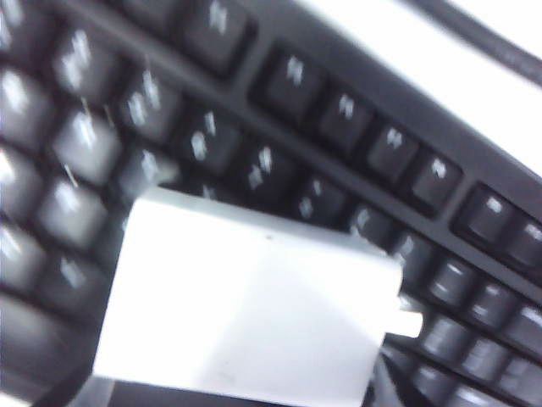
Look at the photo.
the point at (383, 50) or the point at (28, 69) farther away - the point at (383, 50)
depth separation the point at (184, 338) to the point at (42, 151) - 1.0 inches
the point at (233, 191) z-depth - 4.7 inches
